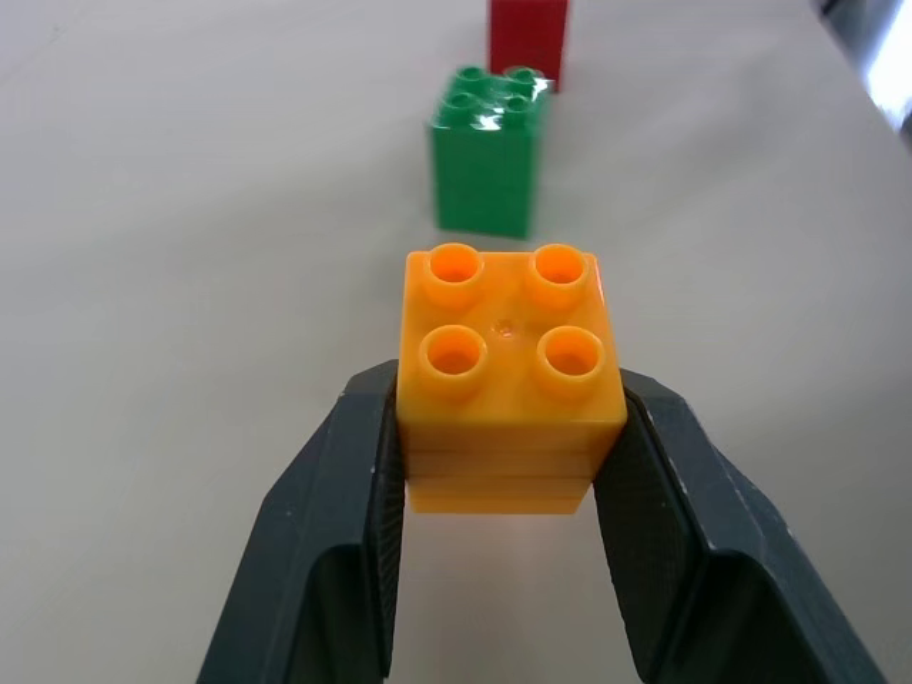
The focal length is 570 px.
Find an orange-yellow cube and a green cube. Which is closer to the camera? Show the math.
Orange-yellow cube: at (510, 409), depth ≈ 8.0 cm
Green cube: at (486, 127), depth ≈ 16.5 cm
Compare the depths: 8.0 < 16.5
Closer: orange-yellow cube
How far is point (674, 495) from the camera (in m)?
0.066
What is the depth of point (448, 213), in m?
0.185
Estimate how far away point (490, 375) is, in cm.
8.3
